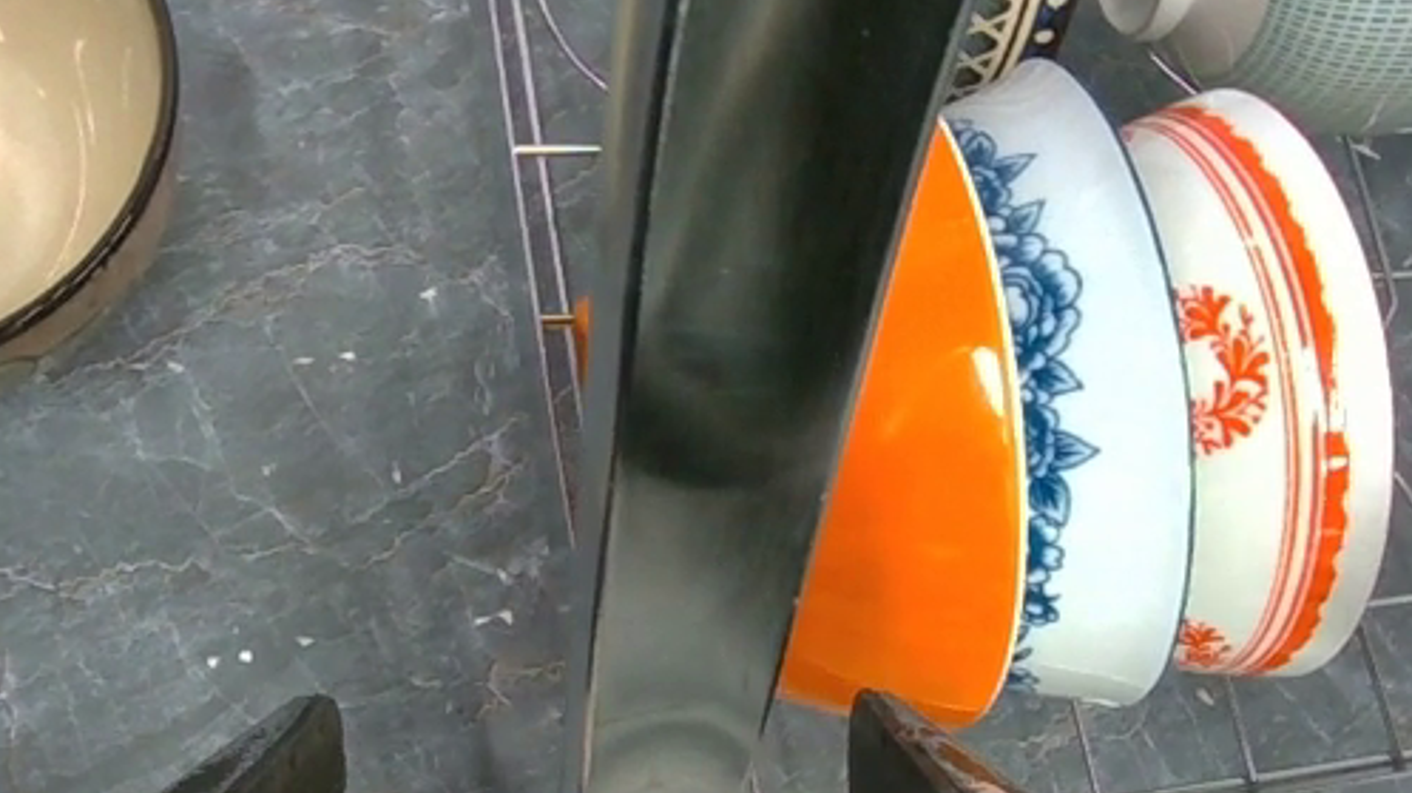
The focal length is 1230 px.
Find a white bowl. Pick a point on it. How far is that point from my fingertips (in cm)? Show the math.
Where the fingertips would meet: pixel (590, 726), depth: about 14.9 cm
White bowl: pixel (1086, 291), depth: about 17.7 cm
Ahead = object depth - fingertip depth = 17.7 - 14.9 = 2.8 cm
Right of the fingertips: about 7.1 cm
Down from the fingertips: about -5.9 cm
Distance = sqrt(ahead^2 + right^2 + down^2) = sqrt(2.8^2 + 7.1^2 + (-5.9)^2) = 9.6 cm
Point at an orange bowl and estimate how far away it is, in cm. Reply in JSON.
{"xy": [910, 609], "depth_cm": 18.3}
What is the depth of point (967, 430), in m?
0.17
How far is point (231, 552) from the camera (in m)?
0.29
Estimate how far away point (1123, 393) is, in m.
0.17
